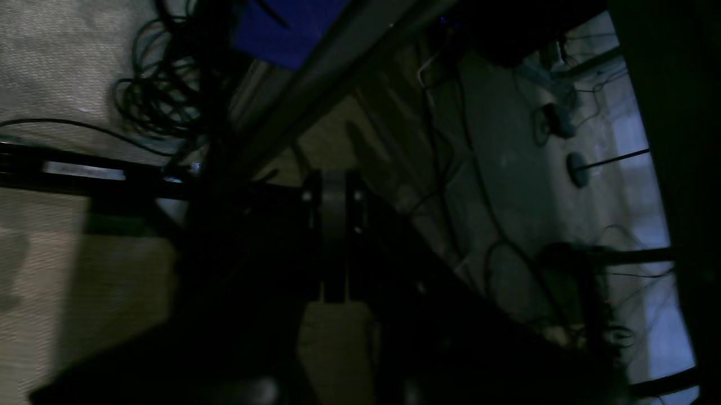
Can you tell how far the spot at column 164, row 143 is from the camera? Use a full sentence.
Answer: The estimated depth of the spot at column 164, row 143 from the camera is 56.5 centimetres.
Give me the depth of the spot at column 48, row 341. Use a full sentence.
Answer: From the viewpoint of this photo, the spot at column 48, row 341 is 45.6 centimetres away.
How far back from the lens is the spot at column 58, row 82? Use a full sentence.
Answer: Measured from the camera, the spot at column 58, row 82 is 47.7 centimetres away.
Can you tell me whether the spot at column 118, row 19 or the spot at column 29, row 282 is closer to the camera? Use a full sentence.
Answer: Of the spot at column 118, row 19 and the spot at column 29, row 282, nearest the camera position is the spot at column 29, row 282.
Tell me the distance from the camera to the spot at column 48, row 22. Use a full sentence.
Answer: Seen from the camera, the spot at column 48, row 22 lies at a depth of 48.0 centimetres.
